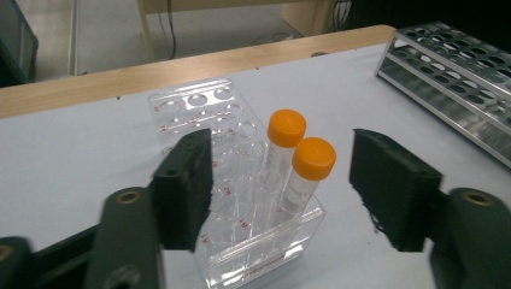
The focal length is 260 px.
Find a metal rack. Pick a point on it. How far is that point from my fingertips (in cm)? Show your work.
Where the fingertips would meet: pixel (278, 149), depth ≈ 11.2 cm
Metal rack: pixel (467, 60), depth ≈ 31.4 cm
Forward = object depth - fingertip depth = 31.4 - 11.2 = 20.2 cm
Right of the fingertips ≈ 24.6 cm
Down from the fingertips ≈ -10.4 cm
Total distance = sqrt(forward^2 + right^2 + down^2) = sqrt(20.2^2 + 24.6^2 + (-10.4)^2) = 33.5 cm
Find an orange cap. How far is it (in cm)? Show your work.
Position in the image: (288, 124)
Edge pixels: (280, 146), (292, 109)
Apparent size = sqrt((292 - 280)^2 + (146 - 109)^2) = 39 px
Physical size ≈ 2.2 cm
Depth = focal length * physical size / apparent size = 260 * 2.2 / 39 = 14.7 cm
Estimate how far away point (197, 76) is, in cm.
41.2
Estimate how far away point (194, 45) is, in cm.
179.9
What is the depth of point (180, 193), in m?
0.073
